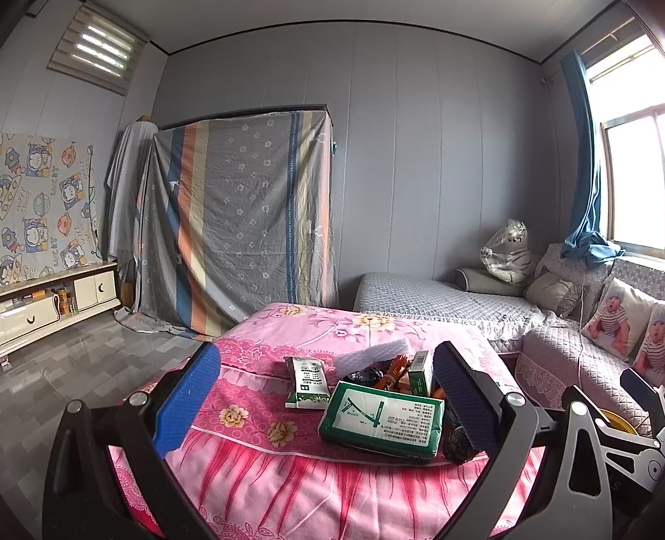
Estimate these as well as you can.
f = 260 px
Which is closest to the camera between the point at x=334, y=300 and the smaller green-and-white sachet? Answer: The smaller green-and-white sachet sits closer.
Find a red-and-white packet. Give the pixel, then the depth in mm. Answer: No red-and-white packet in view, so I can't say.
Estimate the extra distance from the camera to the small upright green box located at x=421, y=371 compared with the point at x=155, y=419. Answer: 308 millimetres behind.
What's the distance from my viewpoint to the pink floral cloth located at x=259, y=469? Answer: It's about 252 millimetres away.
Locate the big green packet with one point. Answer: x=380, y=417
